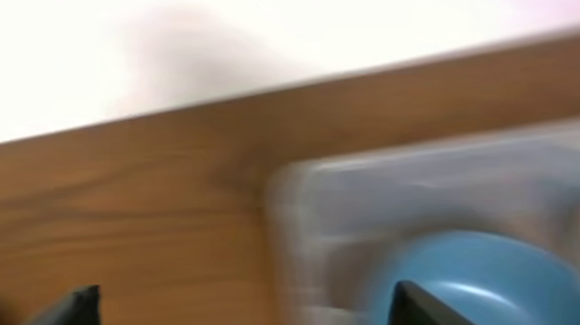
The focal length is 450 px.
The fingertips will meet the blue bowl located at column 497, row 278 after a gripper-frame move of 21.2cm to the right, 18.2cm down and 20.7cm forward.
